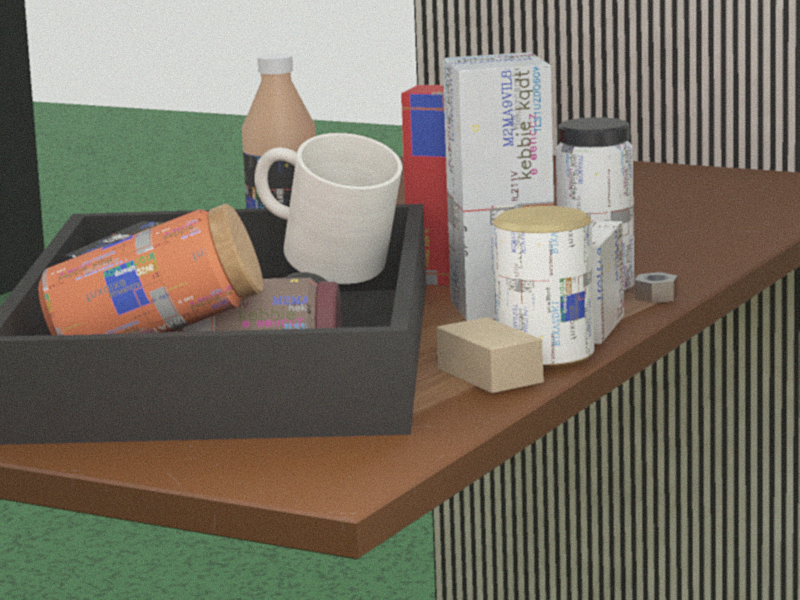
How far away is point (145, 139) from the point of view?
6.991 metres

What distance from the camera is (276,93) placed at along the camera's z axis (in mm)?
1995

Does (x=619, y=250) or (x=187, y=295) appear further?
(x=619, y=250)

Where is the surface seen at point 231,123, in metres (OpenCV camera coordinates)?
(-0.515, -0.540, 7.193)

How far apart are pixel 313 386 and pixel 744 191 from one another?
33.09 inches

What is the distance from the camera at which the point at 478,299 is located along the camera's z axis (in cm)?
189.4

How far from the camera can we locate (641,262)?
6.814 feet

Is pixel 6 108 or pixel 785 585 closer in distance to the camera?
pixel 785 585

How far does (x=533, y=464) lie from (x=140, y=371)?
3.598 ft

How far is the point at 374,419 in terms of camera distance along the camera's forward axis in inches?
64.05

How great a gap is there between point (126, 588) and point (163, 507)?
2005 millimetres

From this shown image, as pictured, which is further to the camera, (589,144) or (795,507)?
(795,507)

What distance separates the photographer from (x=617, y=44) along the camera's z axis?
97.82 inches

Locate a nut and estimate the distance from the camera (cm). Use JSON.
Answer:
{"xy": [656, 287], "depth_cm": 192.8}

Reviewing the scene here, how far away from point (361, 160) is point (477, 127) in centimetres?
9.9

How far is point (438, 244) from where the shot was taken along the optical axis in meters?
2.003

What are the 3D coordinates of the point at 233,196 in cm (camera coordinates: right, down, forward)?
(-43.6, -27.1, 616.6)

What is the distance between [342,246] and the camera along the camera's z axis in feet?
6.039
